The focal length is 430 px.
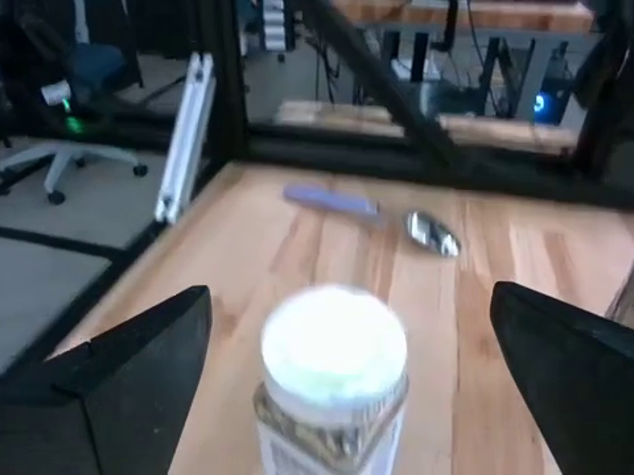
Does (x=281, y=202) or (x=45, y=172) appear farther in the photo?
(x=45, y=172)

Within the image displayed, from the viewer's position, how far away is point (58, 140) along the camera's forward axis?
497mm

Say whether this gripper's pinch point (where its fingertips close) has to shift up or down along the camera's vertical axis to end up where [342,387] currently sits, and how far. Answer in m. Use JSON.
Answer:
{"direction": "down", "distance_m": 0.024}

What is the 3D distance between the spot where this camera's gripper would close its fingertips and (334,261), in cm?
21.3

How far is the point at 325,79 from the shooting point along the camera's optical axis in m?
1.587

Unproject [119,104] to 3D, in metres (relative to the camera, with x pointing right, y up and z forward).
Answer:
(-0.241, 0.162, 0.525)

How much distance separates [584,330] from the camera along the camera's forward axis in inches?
3.14

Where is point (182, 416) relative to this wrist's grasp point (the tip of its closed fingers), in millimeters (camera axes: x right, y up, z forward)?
(-40, -20, -18)

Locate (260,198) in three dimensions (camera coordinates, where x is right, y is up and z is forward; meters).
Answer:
(-0.051, 0.036, 0.395)

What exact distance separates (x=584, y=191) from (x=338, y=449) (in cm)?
35.1

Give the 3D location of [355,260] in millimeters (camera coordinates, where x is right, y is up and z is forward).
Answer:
(29, -17, 323)

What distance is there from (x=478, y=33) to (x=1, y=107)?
117.4 centimetres

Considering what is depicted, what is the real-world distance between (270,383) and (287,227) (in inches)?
9.34

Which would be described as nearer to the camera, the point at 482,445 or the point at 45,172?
the point at 482,445

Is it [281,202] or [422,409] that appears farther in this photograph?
[281,202]

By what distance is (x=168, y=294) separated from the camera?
0.297 m

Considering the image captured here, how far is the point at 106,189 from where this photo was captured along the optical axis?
2.030 m

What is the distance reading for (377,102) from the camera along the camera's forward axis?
375 mm

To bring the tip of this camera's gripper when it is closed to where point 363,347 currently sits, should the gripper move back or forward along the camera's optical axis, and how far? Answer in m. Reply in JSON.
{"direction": "forward", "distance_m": 0.019}

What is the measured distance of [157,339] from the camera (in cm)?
7.9

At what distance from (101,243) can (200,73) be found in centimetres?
151.3

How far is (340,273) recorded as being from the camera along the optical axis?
0.313m

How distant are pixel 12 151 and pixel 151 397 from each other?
2.741m

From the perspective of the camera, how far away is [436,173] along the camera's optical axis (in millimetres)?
399

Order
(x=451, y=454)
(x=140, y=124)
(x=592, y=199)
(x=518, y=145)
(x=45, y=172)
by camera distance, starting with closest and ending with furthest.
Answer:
1. (x=451, y=454)
2. (x=592, y=199)
3. (x=518, y=145)
4. (x=140, y=124)
5. (x=45, y=172)

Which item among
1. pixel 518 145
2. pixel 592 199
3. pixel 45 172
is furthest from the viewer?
pixel 45 172

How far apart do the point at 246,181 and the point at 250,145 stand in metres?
0.049
